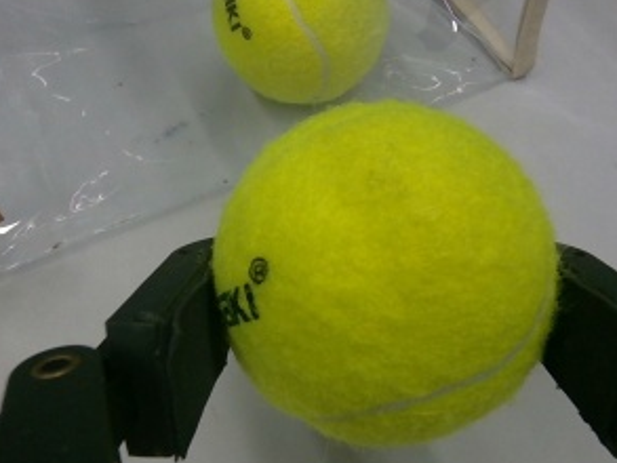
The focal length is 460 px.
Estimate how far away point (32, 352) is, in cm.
14.4
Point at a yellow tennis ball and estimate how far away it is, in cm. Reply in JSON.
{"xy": [384, 259], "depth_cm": 6.6}
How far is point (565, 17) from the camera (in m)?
0.24
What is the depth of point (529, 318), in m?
0.07
